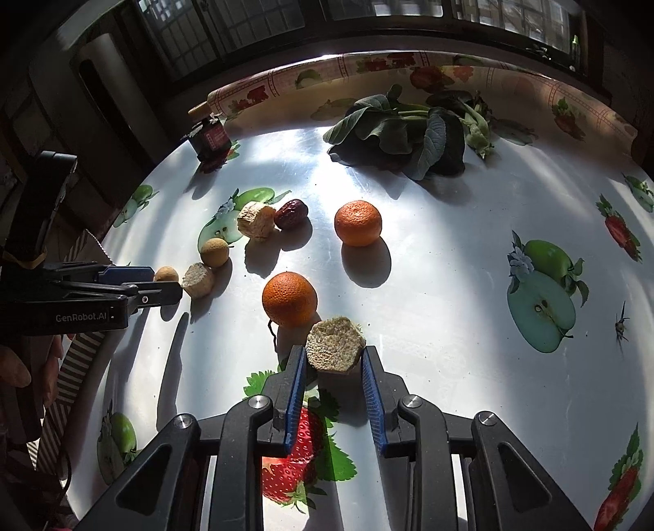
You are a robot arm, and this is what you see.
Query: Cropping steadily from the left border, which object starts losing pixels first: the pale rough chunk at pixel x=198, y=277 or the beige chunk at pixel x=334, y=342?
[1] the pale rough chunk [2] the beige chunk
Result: [1] the pale rough chunk
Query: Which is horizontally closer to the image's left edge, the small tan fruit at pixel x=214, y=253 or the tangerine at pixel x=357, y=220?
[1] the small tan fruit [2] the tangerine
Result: [1] the small tan fruit
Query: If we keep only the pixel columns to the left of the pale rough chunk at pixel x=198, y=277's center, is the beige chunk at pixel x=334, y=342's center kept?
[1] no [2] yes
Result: [1] no
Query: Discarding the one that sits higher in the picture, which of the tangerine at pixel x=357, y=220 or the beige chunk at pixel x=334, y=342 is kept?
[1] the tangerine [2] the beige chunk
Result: [2] the beige chunk
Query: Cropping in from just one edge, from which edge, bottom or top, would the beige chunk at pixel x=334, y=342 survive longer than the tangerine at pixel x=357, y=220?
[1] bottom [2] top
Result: [2] top
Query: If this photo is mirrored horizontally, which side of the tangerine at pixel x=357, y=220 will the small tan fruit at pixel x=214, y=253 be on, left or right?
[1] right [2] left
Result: [1] right
